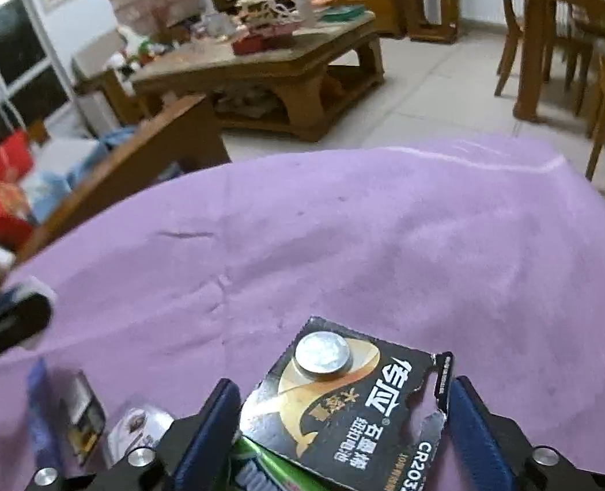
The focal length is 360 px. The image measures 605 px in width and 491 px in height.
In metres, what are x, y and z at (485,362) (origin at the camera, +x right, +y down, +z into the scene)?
(0.067, 0.041, 0.112)

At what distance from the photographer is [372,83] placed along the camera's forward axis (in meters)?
1.903

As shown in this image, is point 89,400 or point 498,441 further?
point 89,400

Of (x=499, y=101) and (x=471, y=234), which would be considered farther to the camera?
(x=499, y=101)

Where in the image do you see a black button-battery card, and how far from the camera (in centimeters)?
(366, 431), 10.0 centimeters

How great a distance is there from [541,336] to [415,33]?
3138 mm

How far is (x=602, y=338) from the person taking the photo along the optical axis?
101 mm

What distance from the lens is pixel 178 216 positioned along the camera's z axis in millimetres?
216

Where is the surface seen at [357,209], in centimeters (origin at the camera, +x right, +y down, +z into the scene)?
(2.8, -1.9, 18.0)

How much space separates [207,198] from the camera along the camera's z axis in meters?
0.219

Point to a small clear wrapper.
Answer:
(134, 427)

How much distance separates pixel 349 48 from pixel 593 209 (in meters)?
1.755

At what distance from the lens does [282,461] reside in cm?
9.4

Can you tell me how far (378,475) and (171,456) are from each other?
0.061 m

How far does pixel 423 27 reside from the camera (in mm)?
2507

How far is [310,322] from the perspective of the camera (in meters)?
0.135

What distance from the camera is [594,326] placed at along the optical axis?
106mm

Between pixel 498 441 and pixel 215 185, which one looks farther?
pixel 215 185

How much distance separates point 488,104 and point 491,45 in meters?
1.204
